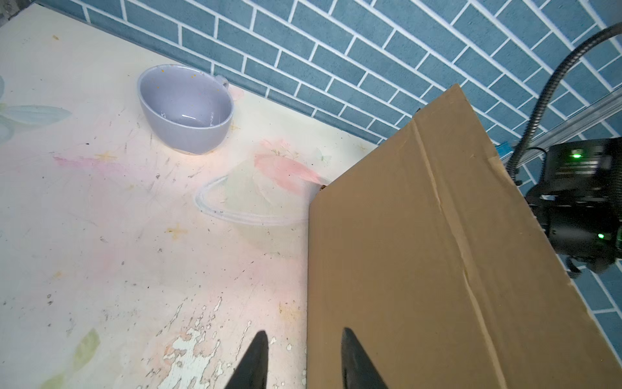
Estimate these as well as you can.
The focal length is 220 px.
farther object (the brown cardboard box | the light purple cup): the light purple cup
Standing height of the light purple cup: 8 centimetres
